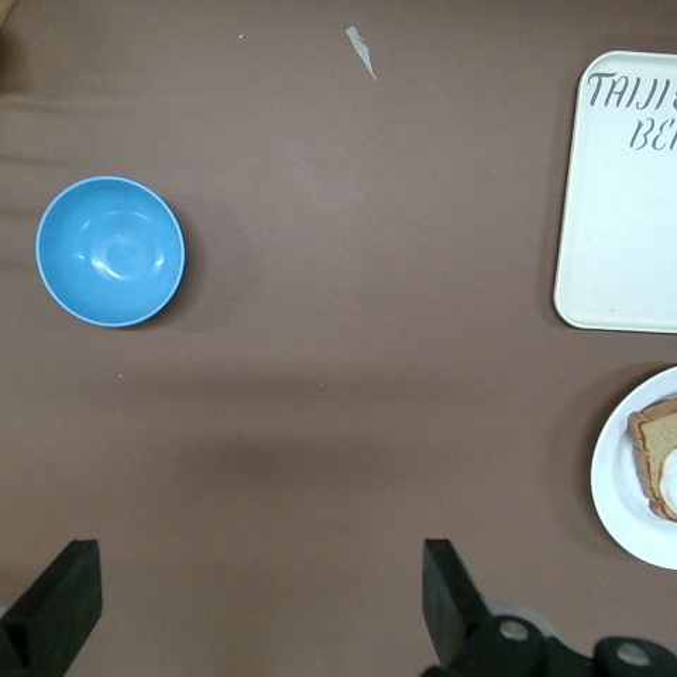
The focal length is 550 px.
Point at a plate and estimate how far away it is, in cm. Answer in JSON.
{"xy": [652, 240], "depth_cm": 54.4}
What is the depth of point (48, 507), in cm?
57.8
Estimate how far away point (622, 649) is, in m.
0.096
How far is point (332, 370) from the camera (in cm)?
56.0
